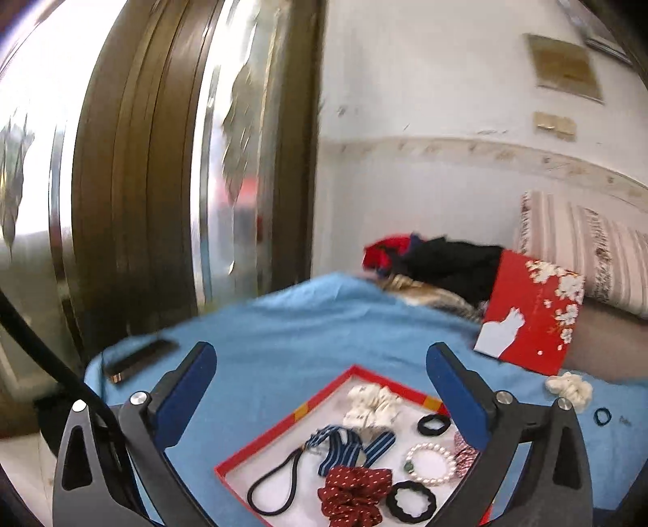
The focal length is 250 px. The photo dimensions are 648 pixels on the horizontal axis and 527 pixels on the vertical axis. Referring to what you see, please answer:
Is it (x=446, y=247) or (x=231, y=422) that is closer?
(x=231, y=422)

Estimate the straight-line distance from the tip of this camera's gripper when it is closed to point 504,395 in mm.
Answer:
94

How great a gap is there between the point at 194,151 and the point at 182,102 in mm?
188

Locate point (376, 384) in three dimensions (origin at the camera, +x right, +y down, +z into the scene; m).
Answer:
(0.083, 0.174, 0.347)

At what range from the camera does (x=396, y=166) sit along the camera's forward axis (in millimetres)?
930

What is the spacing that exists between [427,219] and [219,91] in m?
0.92

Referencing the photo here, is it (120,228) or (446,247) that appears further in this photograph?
(446,247)

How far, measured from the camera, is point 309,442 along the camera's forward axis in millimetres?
212

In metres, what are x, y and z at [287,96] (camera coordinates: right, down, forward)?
(-0.150, -0.755, 0.881)

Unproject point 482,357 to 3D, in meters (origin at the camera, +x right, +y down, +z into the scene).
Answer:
(0.344, 0.186, 0.432)

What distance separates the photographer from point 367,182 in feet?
3.40

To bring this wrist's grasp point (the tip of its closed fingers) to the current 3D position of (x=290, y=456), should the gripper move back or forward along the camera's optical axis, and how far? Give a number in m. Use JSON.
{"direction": "forward", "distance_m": 0.090}

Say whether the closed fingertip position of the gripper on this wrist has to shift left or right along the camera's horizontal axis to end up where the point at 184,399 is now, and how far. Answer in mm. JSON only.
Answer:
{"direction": "left", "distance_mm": 50}

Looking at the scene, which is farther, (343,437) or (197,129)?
(197,129)

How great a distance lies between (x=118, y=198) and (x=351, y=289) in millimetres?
742

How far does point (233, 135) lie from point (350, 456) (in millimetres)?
960

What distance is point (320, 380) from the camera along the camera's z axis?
36.6 centimetres

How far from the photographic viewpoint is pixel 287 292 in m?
0.69

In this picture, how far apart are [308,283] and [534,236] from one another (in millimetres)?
644

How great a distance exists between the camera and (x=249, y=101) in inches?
30.25

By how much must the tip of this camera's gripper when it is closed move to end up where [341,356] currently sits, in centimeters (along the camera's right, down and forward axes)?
(3.5, 12.0, 30.2)

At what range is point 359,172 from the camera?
3.446 ft

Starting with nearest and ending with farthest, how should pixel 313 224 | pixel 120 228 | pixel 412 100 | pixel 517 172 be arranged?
1. pixel 120 228
2. pixel 517 172
3. pixel 412 100
4. pixel 313 224

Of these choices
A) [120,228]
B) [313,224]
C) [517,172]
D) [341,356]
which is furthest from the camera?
[313,224]

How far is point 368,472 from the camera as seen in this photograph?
0.573 ft

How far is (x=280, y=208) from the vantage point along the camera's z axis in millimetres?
1019

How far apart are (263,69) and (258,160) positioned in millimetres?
416
